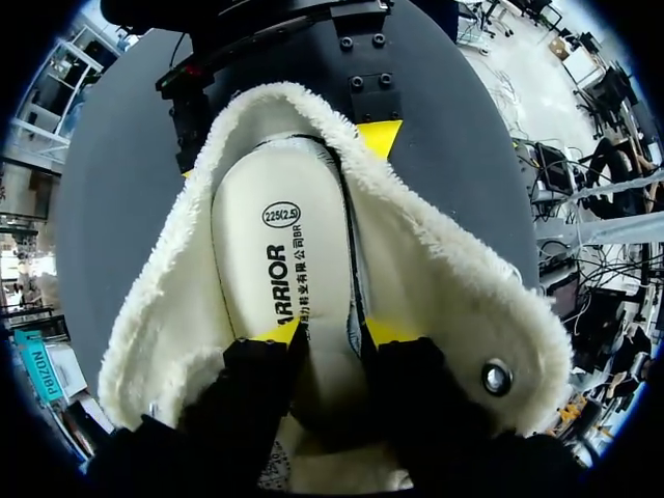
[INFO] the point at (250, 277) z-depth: 8.7 centimeters
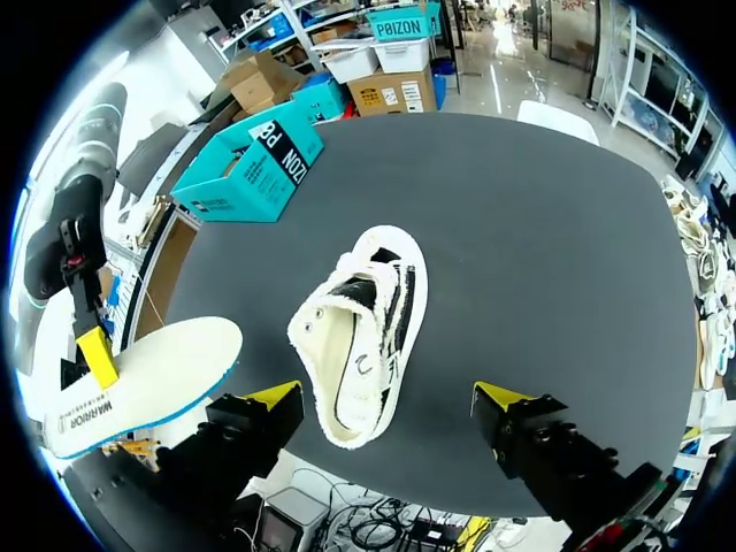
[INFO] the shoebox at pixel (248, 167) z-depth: 31.8 centimeters
